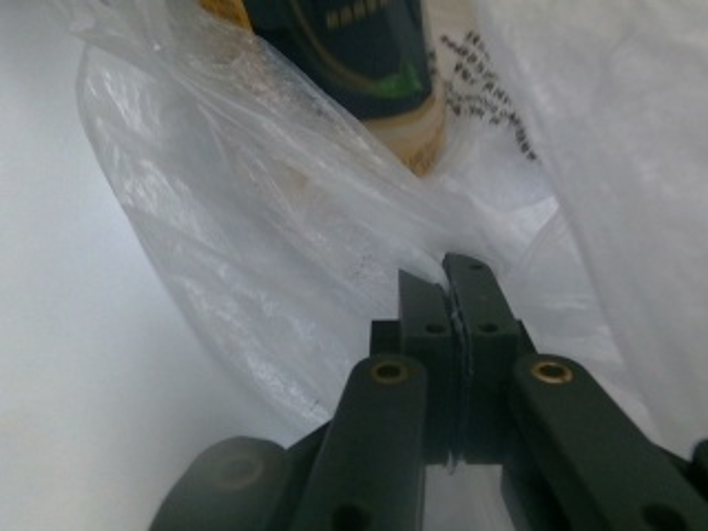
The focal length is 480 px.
the point at (390, 290) camera range (m): 0.106
d_depth(the point at (155, 275), the point at (529, 268)) (m): 0.021
the point at (69, 60) or the point at (171, 198) in front: point at (171, 198)
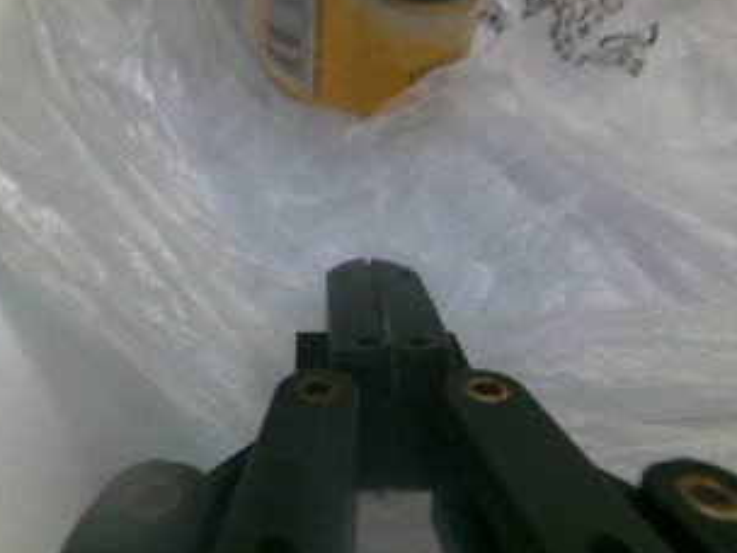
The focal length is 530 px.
the point at (241, 20) camera range (m): 0.148
d_depth(the point at (214, 146), the point at (338, 318)) (m): 0.043
the point at (398, 447) or the point at (267, 268) in front: point at (398, 447)
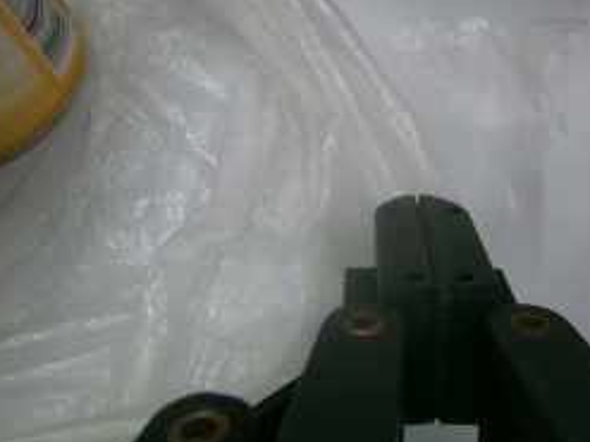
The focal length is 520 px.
the point at (99, 352) camera range (m): 0.116
